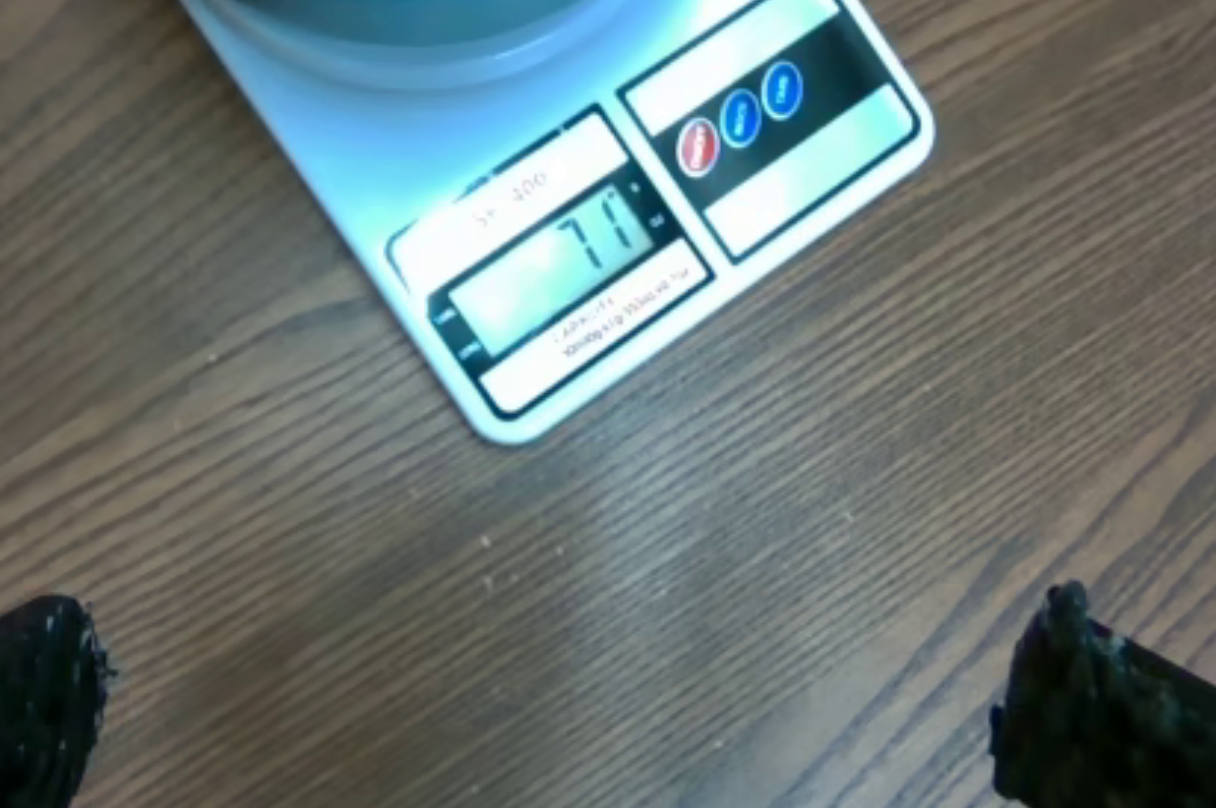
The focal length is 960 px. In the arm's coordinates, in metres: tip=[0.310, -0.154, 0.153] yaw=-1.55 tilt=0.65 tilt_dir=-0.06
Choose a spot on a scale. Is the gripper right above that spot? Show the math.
Scale: pixel (577, 169)
Going straight down, the gripper lands at: (529, 556)
Gap right in the image ≈ 0.010 m
Gap up in the image ≈ 0.099 m
Image right, in the arm's axes = (cos(yaw), sin(yaw)) = (cos(-1.55), sin(-1.55)) = (0.021, -1.000)
Image up, in the arm's axes = (-sin(yaw), cos(yaw)) = (1.000, 0.021)
Move = gap right * image right + gap up * image up = 0.010 * (0.021, -1.000) + 0.099 * (1.000, 0.021) = (0.099, -0.008) m
Goal = tip + move = (0.310, -0.154) + (0.099, -0.008) = (0.409, -0.162) m
Distance to move = sqrt(0.099^2 + (-0.008)^2) = 0.099 m
Lined up (within 0.02 m)? 0.099 >= 0.02, so no
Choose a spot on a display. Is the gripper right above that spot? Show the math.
Display: pixel (588, 240)
Going straight down, the gripper lands at: (529, 556)
Gap right in the image ≈ 0.014 m
Gap up in the image ≈ 0.081 m
Image right, in the arm's axes = (cos(yaw), sin(yaw)) = (cos(-1.55), sin(-1.55)) = (0.021, -1.000)
Image up, in the arm's axes = (-sin(yaw), cos(yaw)) = (1.000, 0.021)
Move = gap right * image right + gap up * image up = 0.014 * (0.021, -1.000) + 0.081 * (1.000, 0.021) = (0.081, -0.012) m
Goal = tip + move = (0.310, -0.154) + (0.081, -0.012) = (0.391, -0.166) m
Distance to move = sqrt(0.081^2 + (-0.012)^2) = 0.082 m
Lined up (within 0.02 m)? 0.082 >= 0.02, so no
